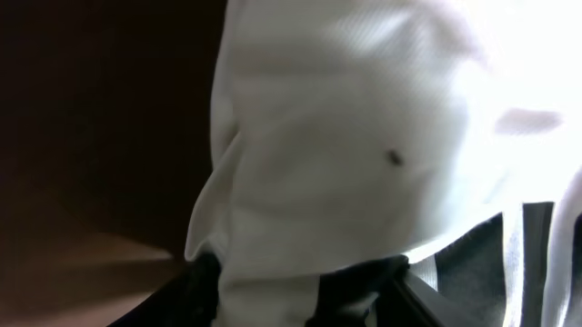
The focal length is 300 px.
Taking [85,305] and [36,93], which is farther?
[85,305]

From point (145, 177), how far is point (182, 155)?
0.43 inches

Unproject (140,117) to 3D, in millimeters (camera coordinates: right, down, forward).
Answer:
(-37, -11, 71)

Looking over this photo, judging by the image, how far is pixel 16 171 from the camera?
0.065m

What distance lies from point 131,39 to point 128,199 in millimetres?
40

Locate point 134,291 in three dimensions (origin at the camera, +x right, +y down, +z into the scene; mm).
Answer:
(-49, 39, 89)

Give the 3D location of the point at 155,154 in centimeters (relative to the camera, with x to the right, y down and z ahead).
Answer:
(-3.6, -0.2, 7.6)

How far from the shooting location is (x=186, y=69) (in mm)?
71

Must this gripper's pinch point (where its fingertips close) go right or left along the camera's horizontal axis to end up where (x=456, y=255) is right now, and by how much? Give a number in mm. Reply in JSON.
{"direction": "right", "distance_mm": 74}

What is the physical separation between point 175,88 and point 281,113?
0.027 meters

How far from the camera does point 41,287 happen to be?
0.253ft

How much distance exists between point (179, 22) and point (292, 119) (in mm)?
34

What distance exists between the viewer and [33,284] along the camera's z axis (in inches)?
3.00

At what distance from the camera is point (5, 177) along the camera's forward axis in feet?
0.213

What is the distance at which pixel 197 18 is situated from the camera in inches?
2.68

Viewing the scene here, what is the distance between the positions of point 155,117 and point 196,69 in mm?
16

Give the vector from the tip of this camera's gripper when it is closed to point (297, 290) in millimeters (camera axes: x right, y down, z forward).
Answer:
(2, -1, -19)

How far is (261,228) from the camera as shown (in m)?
0.076

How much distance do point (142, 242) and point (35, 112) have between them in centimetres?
4.2

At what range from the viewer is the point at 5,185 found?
0.066 meters

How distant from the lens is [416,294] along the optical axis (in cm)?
6.5

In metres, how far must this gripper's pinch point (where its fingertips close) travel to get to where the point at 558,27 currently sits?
0.117
